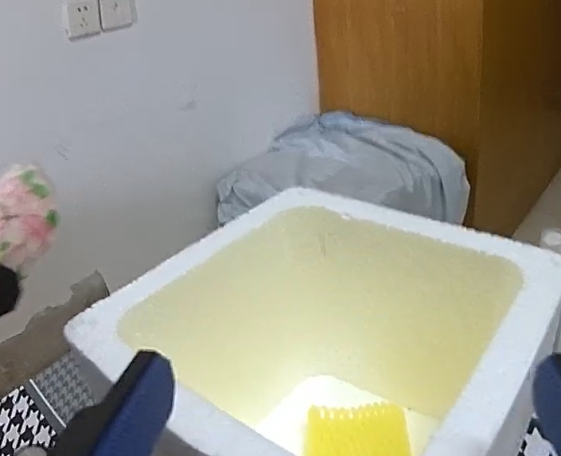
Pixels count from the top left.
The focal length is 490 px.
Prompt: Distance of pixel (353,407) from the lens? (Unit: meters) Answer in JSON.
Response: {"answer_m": 0.312}

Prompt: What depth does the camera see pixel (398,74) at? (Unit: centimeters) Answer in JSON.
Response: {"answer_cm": 139.7}

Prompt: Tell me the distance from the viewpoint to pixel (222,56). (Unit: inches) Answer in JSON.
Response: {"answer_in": 51.4}

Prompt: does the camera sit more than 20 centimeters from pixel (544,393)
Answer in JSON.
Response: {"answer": false}

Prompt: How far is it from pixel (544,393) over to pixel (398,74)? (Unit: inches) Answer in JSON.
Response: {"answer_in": 56.2}

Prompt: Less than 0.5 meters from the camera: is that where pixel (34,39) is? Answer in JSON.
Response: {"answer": false}

